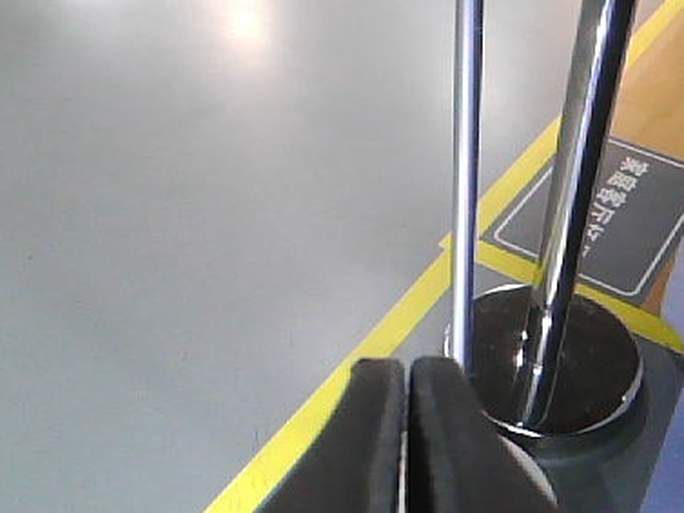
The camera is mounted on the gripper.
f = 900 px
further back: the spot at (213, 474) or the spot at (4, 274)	The spot at (4, 274).
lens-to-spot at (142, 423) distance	1.4 metres.
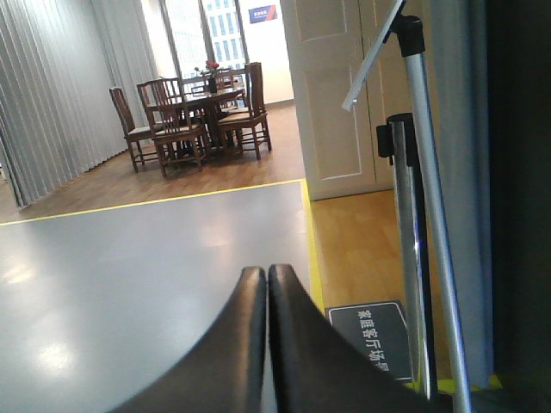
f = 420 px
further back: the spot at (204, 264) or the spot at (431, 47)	The spot at (204, 264).
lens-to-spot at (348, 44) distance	2.6 metres.
